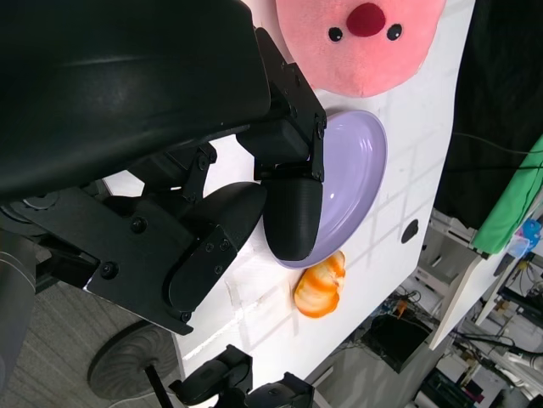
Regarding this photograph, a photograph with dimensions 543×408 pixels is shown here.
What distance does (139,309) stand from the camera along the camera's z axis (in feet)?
0.284

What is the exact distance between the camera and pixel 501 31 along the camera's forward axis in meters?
0.708

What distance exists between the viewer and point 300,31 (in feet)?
0.765

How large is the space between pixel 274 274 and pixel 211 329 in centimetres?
10.3

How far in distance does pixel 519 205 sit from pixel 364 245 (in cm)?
56.7

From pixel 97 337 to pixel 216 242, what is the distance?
1.337 m

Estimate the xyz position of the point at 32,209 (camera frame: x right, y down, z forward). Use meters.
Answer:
(-0.048, 0.001, 0.066)

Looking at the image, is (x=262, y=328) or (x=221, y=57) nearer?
(x=221, y=57)

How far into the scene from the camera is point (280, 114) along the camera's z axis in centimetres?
12.0

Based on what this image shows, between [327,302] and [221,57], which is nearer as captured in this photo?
[221,57]

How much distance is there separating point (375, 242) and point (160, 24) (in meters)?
0.599

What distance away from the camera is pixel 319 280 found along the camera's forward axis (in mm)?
475

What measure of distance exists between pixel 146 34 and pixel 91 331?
53.14 inches

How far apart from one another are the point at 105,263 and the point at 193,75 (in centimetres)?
4.8

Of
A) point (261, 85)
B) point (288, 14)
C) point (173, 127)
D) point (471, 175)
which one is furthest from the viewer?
point (471, 175)

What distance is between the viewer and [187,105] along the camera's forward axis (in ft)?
0.223

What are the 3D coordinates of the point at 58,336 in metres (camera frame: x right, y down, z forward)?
(-0.712, 0.430, 1.085)

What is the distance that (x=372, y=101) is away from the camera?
0.405 meters

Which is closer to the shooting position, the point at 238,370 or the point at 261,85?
the point at 261,85

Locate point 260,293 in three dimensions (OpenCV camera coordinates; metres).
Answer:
(-0.021, 0.117, 0.440)

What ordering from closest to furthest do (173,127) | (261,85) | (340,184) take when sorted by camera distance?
(173,127) → (261,85) → (340,184)

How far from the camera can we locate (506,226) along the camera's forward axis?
0.922 m

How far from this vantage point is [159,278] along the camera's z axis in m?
0.091
